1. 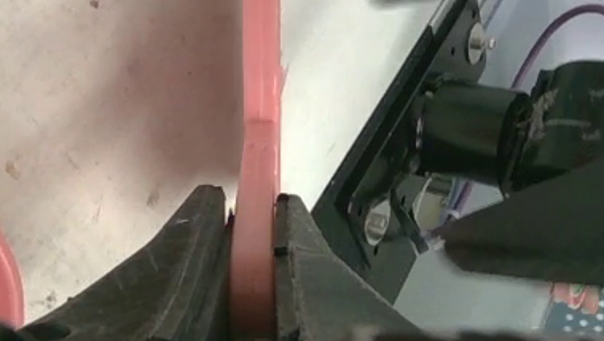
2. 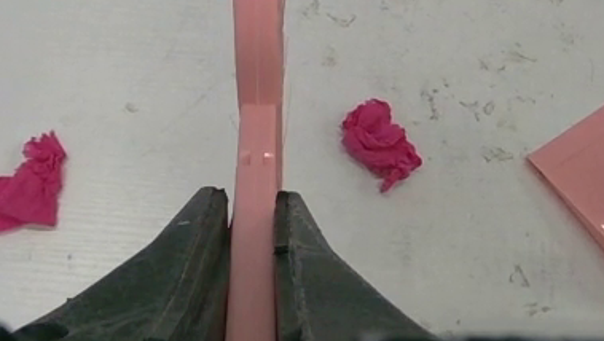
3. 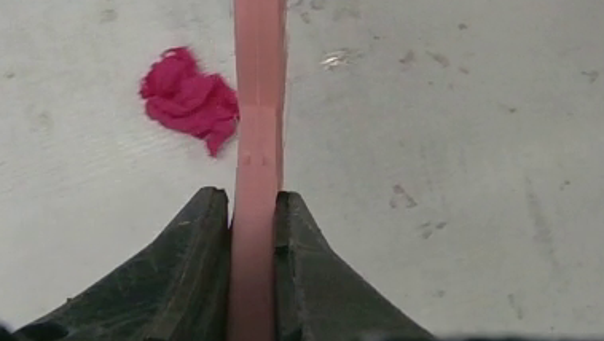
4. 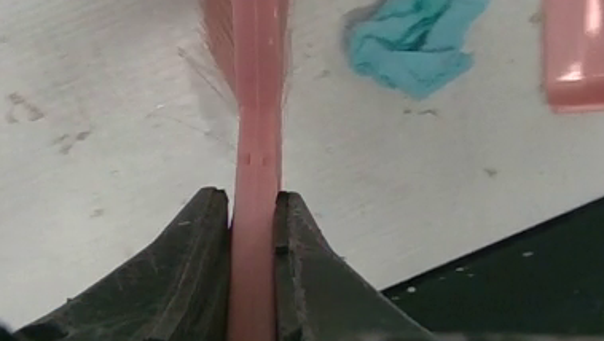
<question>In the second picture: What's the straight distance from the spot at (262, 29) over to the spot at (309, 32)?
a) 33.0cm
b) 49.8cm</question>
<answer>a</answer>
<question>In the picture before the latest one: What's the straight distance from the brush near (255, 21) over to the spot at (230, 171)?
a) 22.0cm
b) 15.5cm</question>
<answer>a</answer>
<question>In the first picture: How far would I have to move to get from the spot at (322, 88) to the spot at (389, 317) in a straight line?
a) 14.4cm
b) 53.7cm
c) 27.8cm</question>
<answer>c</answer>
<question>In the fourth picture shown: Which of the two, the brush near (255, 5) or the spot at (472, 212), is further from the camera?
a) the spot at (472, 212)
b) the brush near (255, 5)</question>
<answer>a</answer>
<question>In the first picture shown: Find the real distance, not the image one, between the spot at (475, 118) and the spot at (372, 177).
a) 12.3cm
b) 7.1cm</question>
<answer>b</answer>
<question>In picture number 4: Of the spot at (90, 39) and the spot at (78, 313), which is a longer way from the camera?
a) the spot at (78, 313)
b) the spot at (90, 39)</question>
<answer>b</answer>
